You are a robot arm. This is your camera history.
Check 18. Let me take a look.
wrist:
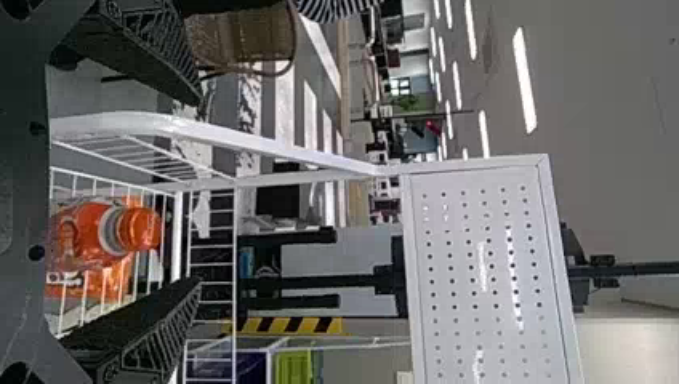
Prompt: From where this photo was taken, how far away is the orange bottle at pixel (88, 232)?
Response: It's 0.3 metres away.

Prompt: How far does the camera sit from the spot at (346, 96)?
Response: Roughly 6.8 metres.

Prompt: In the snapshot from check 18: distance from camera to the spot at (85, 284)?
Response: About 0.5 metres from the camera.

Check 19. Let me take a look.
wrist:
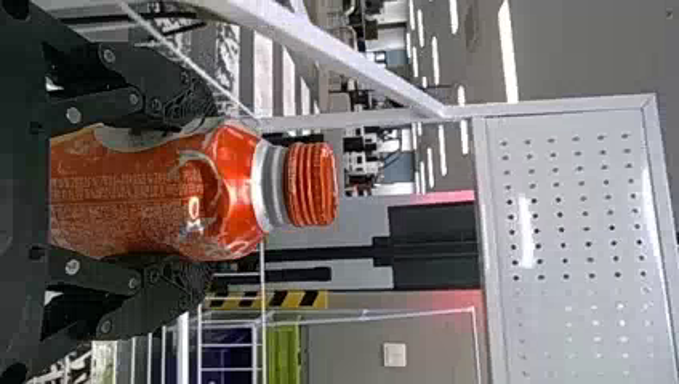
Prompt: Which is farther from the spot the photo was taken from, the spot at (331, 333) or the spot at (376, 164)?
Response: The spot at (376, 164) lies farther out.

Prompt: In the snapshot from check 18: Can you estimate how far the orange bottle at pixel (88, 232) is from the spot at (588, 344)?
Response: The distance is about 2.2 metres.

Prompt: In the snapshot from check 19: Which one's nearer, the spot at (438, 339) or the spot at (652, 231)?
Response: The spot at (652, 231) is the nearer one.

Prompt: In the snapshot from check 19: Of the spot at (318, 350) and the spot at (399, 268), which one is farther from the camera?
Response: The spot at (318, 350) sits farther back.

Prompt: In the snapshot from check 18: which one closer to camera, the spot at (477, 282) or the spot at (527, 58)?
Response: The spot at (477, 282), I think.

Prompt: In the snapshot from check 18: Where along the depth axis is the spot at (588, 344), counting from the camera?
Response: Looks like 1.8 metres.

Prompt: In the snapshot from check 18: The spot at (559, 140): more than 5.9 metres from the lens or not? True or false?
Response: False.

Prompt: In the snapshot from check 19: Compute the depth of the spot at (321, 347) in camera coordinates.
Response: I'd say 2.0 metres.

